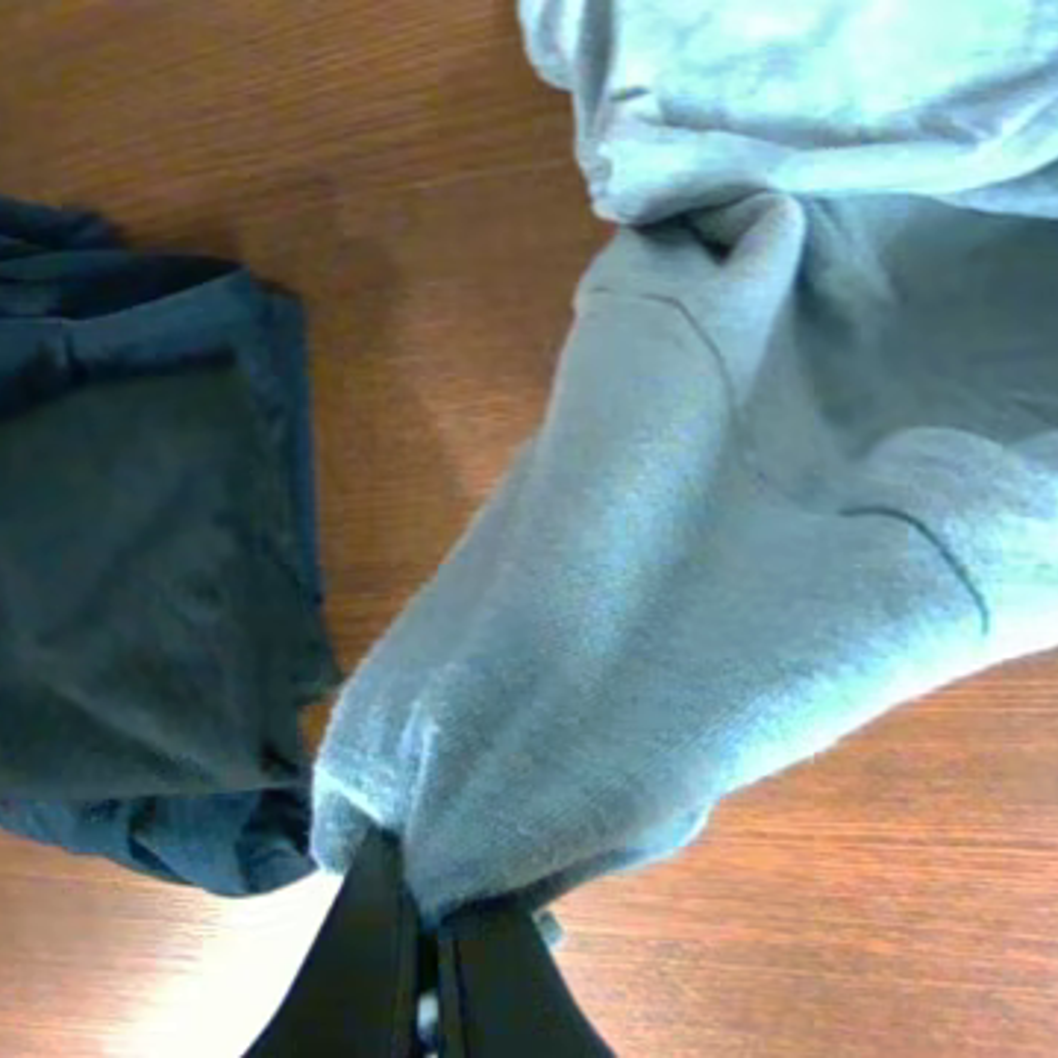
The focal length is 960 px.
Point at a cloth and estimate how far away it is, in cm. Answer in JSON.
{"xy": [16, 336], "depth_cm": 36.3}
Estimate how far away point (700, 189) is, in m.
0.260
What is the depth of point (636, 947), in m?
0.344
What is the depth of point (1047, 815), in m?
0.286
